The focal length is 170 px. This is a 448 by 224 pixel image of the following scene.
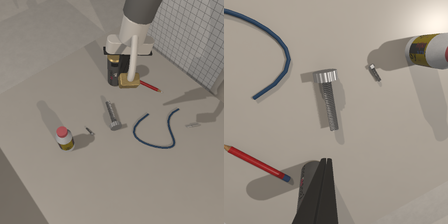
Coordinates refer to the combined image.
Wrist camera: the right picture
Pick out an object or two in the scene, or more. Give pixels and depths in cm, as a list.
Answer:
- bottle [440, 50]: 21.7 cm
- marker [256, 162]: 32.5 cm
- bolt [328, 94]: 27.9 cm

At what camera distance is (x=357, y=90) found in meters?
0.308

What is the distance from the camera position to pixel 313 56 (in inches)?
11.03

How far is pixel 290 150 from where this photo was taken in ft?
1.102

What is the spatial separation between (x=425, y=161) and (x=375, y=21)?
307 mm

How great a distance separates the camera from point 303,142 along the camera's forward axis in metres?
0.333

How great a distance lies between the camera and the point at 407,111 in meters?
0.334

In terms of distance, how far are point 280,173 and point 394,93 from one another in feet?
0.871

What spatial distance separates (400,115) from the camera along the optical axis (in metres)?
0.336

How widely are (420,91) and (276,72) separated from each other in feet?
0.851

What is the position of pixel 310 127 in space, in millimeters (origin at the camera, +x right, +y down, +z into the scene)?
(-48, 28, 323)

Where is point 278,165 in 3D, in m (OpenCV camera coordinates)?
(-0.113, 0.105, 0.345)

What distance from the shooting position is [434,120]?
34.8 cm

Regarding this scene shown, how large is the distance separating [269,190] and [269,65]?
25.3 cm

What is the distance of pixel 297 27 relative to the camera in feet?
0.864
